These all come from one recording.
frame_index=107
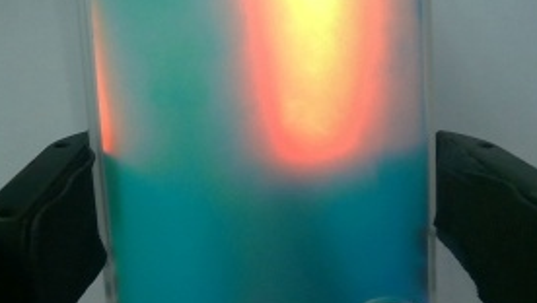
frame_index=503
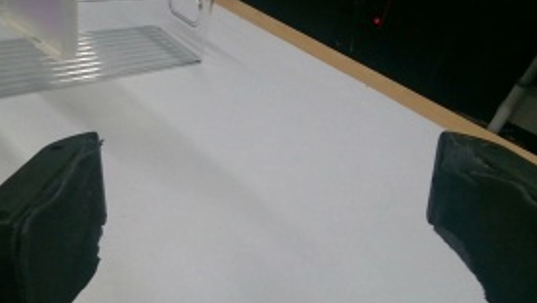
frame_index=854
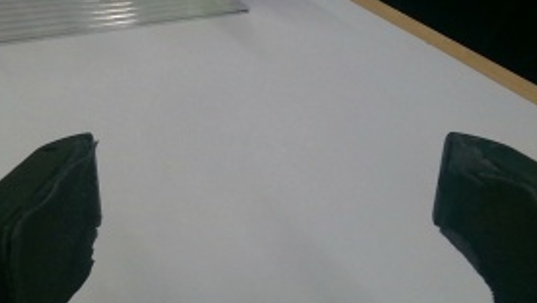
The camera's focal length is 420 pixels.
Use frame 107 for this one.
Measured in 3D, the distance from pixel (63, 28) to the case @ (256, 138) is one hundred forty millimetres.
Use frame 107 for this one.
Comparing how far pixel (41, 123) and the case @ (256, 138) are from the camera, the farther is pixel (41, 123).
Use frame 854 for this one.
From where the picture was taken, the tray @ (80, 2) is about three hundred twenty-three millimetres away.
